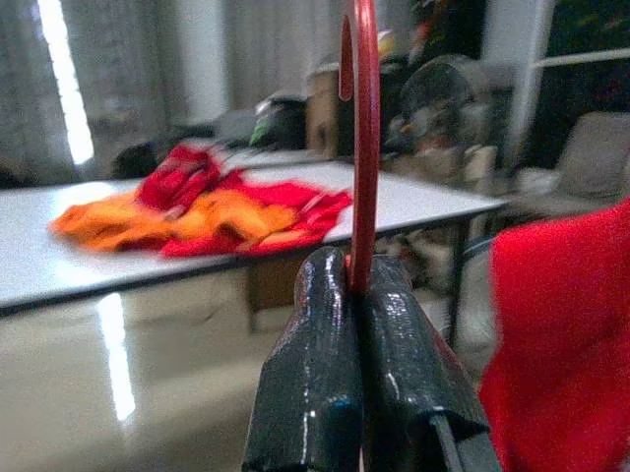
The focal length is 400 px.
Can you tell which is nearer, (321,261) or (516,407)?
(321,261)

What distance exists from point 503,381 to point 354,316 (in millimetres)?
266

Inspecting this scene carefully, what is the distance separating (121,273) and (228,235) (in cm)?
14.7

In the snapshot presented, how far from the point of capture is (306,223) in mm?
675

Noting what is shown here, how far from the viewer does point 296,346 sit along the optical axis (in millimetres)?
63

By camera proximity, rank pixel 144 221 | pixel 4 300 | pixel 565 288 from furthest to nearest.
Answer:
pixel 144 221, pixel 4 300, pixel 565 288

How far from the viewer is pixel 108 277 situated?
483 mm

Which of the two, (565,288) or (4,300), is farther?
(4,300)

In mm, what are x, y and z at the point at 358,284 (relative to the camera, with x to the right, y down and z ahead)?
(8, 10, 77)

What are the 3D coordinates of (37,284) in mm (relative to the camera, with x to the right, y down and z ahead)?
(-327, 58, 462)

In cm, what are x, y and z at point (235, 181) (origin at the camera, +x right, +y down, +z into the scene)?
(-14.6, -9.6, 71.1)

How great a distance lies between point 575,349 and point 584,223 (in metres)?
0.085

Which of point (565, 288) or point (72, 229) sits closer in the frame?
point (565, 288)

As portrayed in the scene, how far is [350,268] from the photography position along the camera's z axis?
0.079 meters

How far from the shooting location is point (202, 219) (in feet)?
1.929

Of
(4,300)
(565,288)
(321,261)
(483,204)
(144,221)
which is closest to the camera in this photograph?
(321,261)

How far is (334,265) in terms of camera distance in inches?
3.20

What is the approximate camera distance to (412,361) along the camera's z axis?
6.2 cm

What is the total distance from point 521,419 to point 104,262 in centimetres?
50.2

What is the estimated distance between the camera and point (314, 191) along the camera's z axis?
2.600ft

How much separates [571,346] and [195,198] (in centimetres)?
54.0

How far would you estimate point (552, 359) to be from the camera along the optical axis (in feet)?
0.890

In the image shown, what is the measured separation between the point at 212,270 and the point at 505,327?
38.4cm
